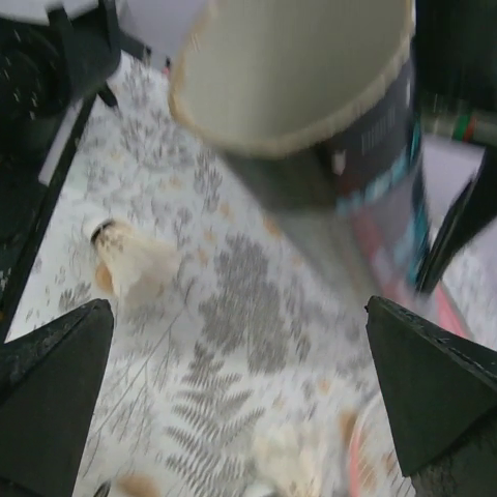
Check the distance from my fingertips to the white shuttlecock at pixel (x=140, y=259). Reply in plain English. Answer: Approximately 9.6 inches.
